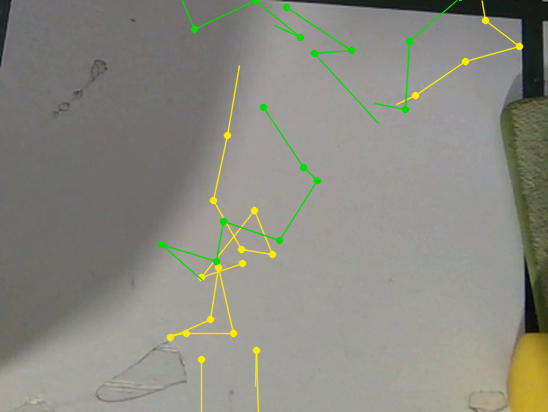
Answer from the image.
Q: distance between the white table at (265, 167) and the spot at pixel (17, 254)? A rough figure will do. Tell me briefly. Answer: 0.05 meters
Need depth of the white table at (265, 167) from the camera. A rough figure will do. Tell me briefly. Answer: 0.10 meters.
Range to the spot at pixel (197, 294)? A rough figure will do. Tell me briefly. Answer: 0.10 meters, roughly.
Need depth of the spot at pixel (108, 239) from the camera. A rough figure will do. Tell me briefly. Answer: Close to 0.10 meters.
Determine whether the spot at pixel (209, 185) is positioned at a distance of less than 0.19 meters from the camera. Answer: Yep.
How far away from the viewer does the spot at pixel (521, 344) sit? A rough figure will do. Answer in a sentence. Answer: The depth is 0.10 meters.
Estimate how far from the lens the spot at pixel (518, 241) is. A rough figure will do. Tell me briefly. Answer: Roughly 0.10 meters.
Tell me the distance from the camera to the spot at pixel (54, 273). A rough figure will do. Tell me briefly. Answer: Estimated at 0.10 meters.
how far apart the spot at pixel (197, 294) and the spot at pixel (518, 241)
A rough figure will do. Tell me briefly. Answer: Approximately 0.06 meters.
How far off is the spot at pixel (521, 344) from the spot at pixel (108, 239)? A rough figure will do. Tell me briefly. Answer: Just about 0.07 meters.
